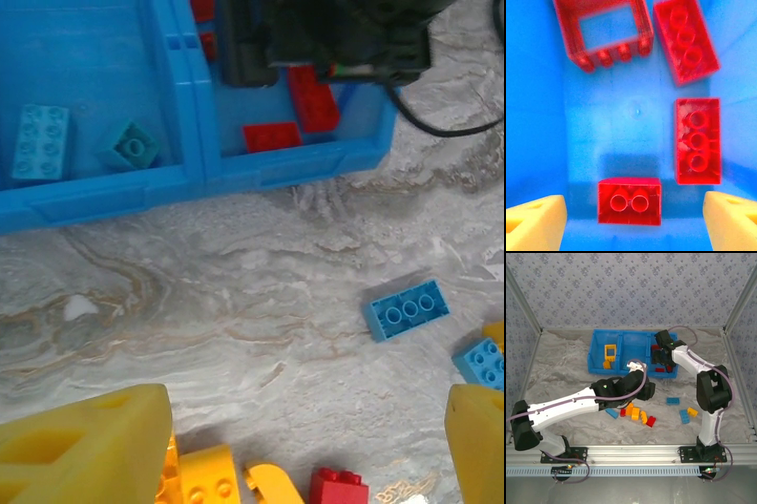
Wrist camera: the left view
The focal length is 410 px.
What's the fingertip-to-target distance if the target is the bright blue rectangular plastic bin @ (x=87, y=199)? Measure in inches. Return JSON.
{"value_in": 9.4}
